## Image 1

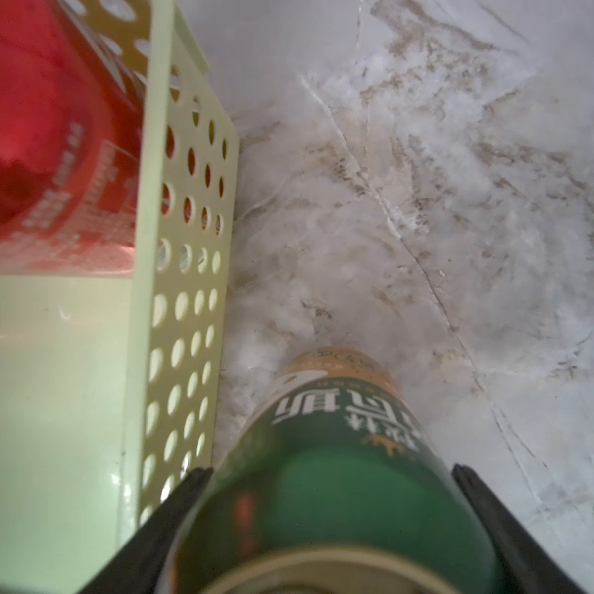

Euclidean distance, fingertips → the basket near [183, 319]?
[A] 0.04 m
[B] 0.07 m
B
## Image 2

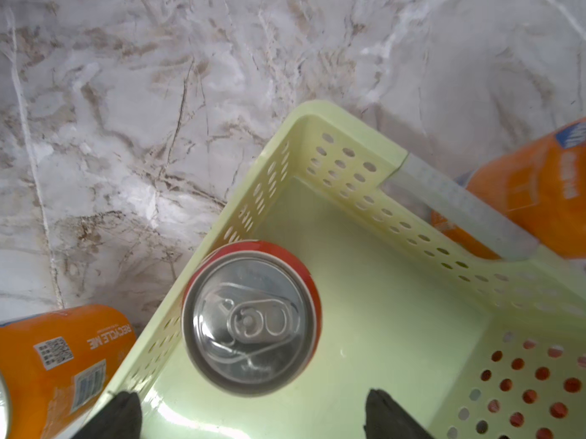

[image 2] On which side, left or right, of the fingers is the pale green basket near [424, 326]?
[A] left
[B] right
B
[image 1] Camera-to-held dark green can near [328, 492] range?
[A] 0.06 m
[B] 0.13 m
A
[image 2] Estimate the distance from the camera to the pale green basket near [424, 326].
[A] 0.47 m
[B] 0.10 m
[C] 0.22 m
C
